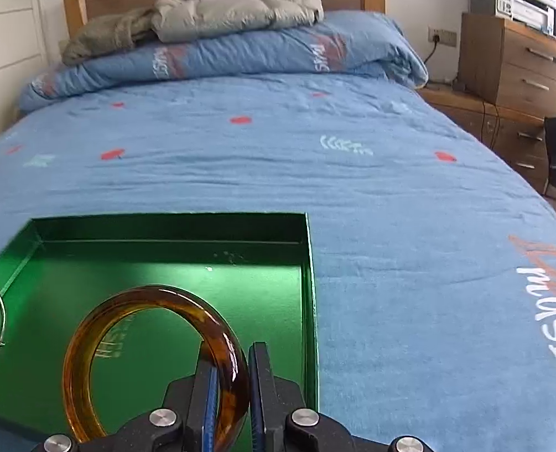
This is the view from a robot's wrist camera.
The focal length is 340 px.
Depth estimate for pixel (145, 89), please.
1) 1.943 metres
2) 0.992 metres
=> 2
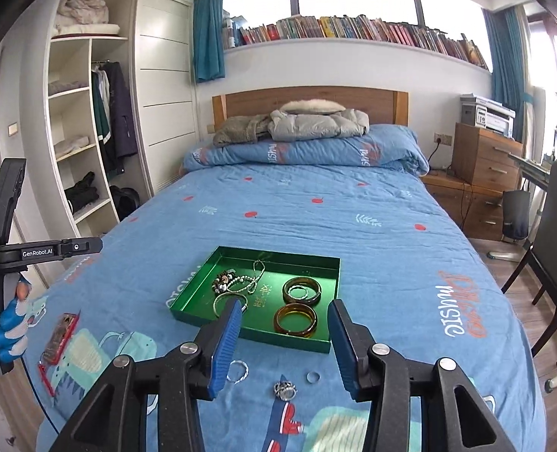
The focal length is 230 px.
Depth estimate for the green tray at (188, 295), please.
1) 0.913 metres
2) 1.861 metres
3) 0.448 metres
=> 3
